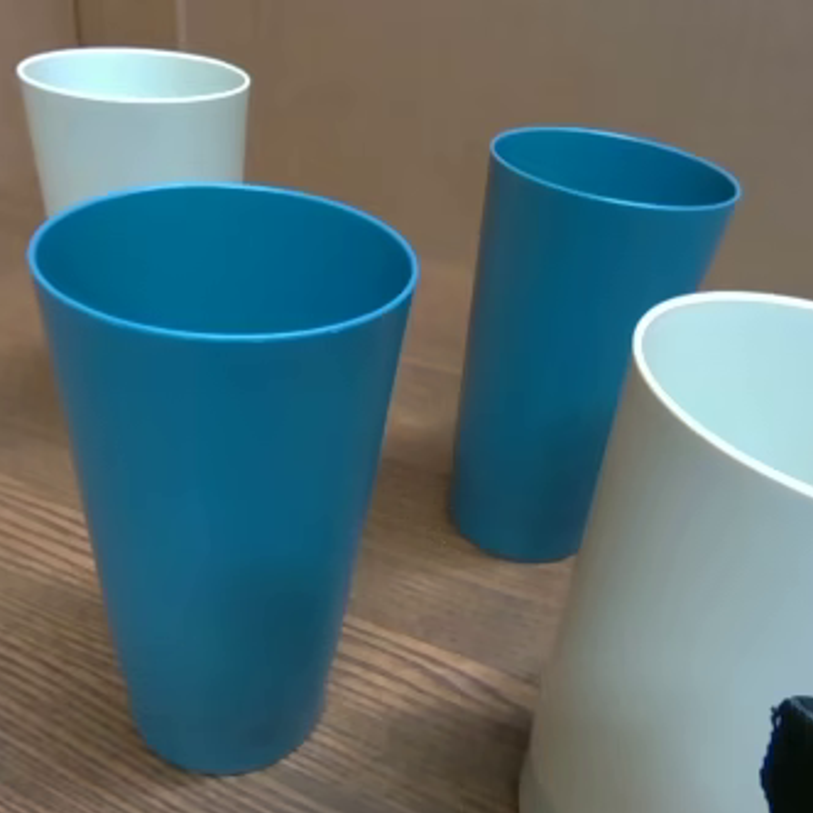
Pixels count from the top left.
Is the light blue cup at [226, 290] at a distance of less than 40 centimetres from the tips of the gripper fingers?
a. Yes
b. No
a.

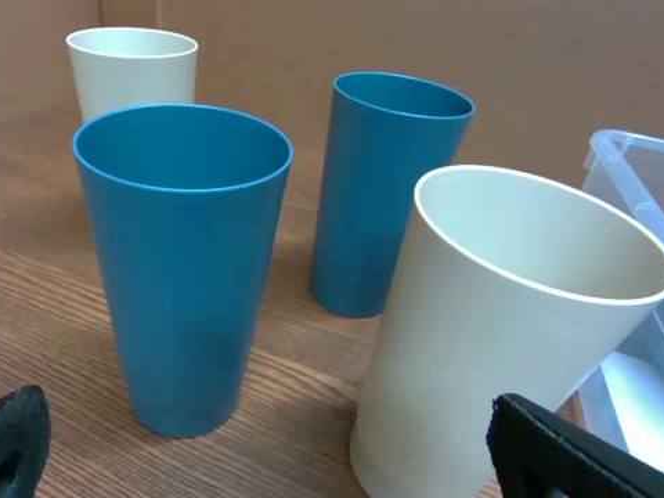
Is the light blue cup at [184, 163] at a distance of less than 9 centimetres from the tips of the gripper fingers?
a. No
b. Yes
a.

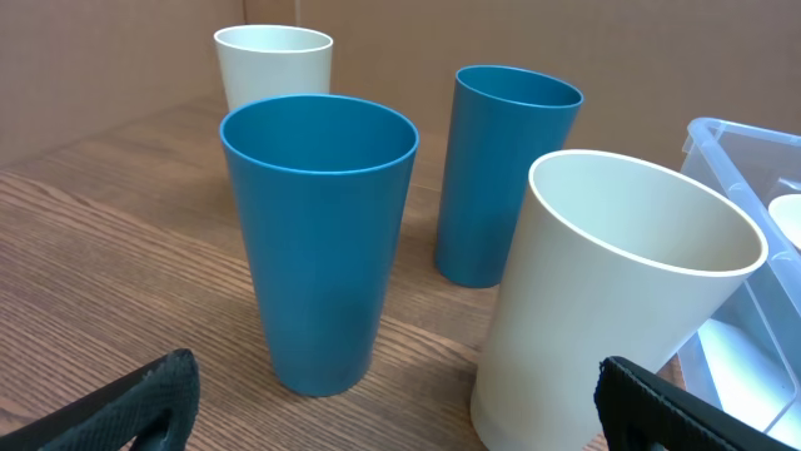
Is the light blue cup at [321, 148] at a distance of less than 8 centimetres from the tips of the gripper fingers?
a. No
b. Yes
a.

